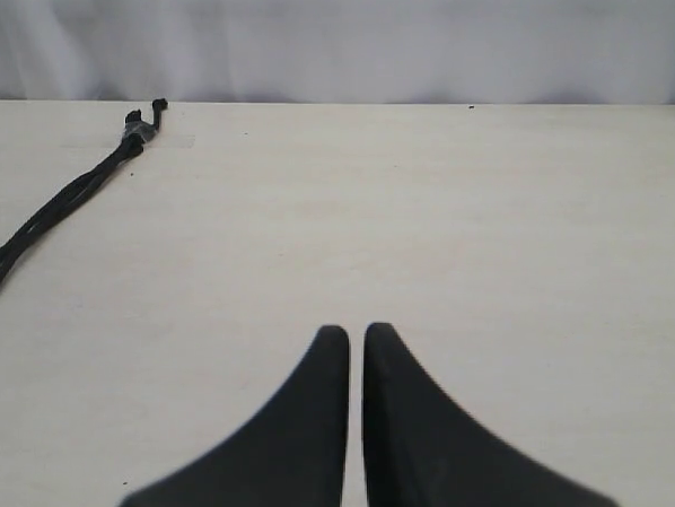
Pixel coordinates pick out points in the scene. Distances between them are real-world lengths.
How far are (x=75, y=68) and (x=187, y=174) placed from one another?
0.266m

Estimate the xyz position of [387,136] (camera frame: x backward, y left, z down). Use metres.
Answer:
(-0.622, -0.057, -0.132)

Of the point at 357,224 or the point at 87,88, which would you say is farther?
the point at 87,88

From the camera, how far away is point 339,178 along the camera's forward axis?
1.786 feet

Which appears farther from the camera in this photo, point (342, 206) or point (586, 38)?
point (586, 38)

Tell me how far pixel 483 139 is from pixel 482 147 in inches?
0.77

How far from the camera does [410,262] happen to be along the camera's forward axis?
0.440 metres

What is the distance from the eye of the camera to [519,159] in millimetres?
575

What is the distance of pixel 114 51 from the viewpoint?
2.200ft

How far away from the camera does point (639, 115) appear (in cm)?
66.4

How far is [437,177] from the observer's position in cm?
54.6

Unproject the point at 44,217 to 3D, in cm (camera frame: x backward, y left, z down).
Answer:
(-47.8, 24.9, -3.1)

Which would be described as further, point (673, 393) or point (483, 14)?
point (483, 14)

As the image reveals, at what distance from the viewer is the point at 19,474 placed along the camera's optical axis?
0.300 metres

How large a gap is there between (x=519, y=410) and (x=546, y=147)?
35.9cm

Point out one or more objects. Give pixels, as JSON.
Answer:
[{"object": "cord", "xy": [58, 207]}]

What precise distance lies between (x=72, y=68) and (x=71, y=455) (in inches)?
21.20

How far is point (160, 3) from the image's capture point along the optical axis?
2.076ft
